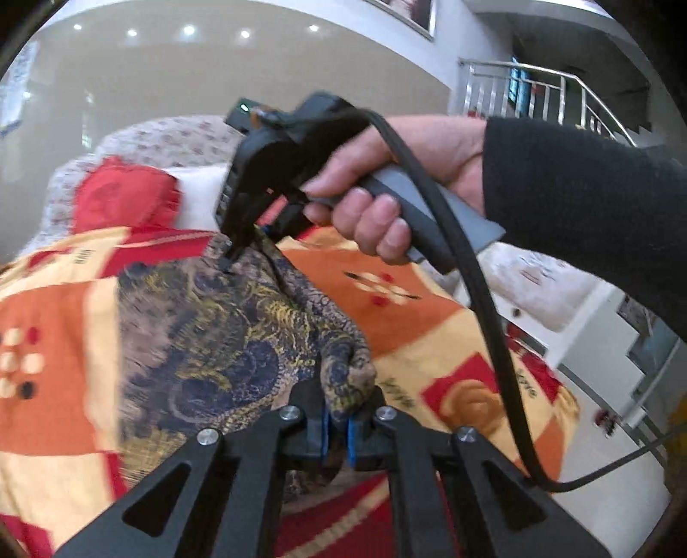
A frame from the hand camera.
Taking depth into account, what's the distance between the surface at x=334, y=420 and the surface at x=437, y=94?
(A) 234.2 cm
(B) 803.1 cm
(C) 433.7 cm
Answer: (A)
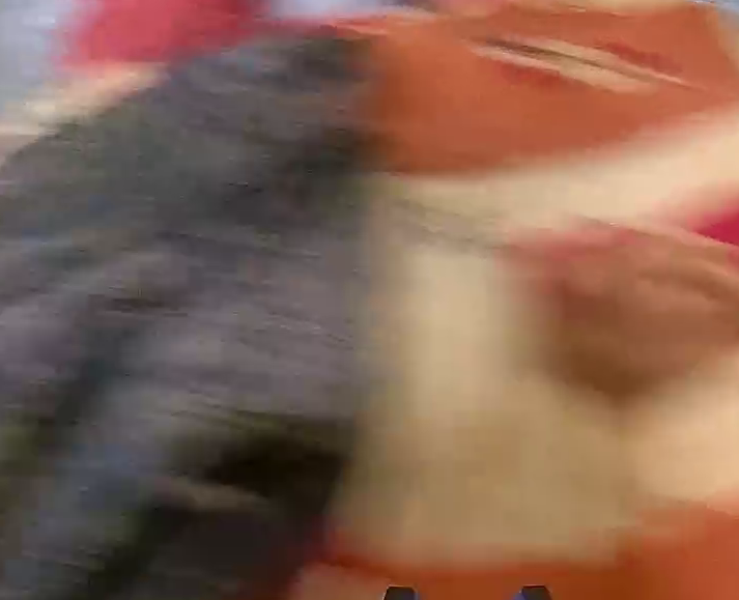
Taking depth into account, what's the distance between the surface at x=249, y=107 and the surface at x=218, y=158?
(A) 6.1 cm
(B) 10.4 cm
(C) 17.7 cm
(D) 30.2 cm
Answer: (A)
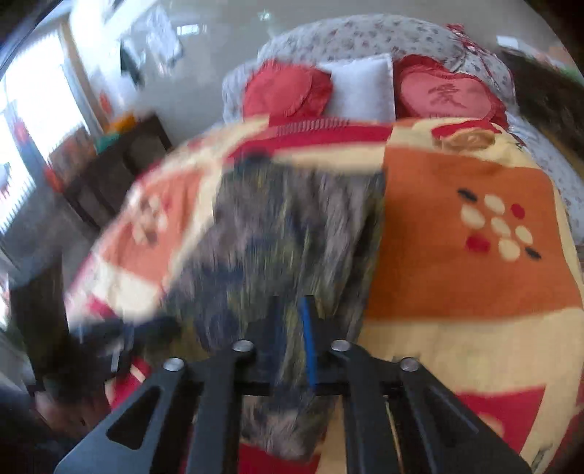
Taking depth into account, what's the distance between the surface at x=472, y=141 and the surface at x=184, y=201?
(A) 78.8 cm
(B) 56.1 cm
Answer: (B)
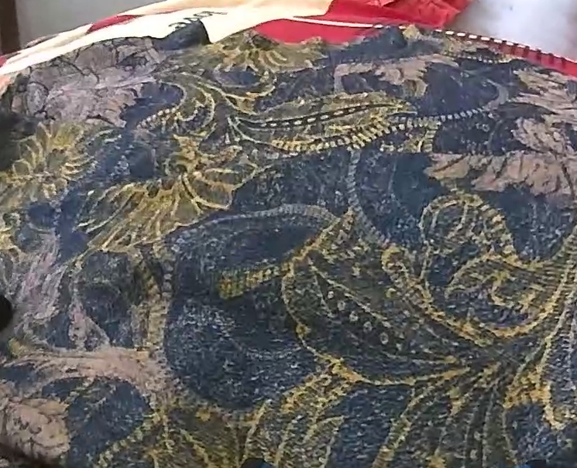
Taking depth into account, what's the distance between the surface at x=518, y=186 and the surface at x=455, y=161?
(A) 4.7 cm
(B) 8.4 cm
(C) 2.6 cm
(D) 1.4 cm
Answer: (C)
